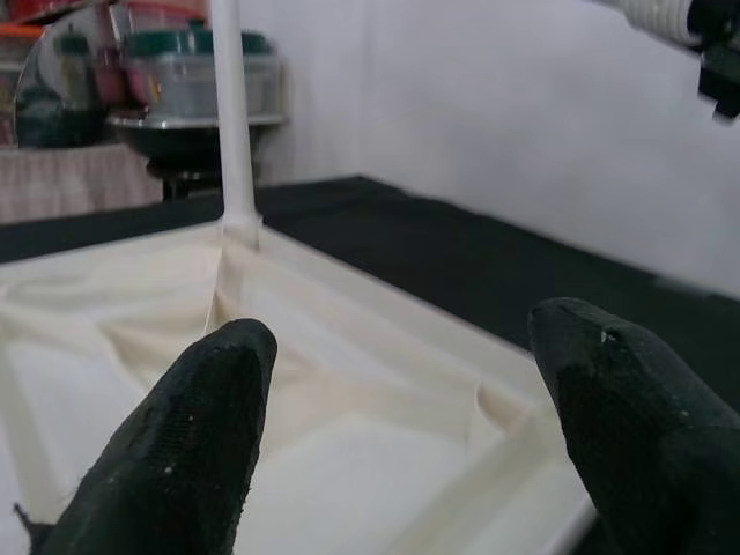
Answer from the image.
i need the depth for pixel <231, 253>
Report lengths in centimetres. ~51.1 cm.
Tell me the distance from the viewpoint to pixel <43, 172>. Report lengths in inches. ~46.4 in.
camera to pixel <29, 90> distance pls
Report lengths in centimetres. ~112.5 cm.
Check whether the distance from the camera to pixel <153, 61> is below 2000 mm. Yes.
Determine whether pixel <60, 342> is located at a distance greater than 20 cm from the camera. Yes.
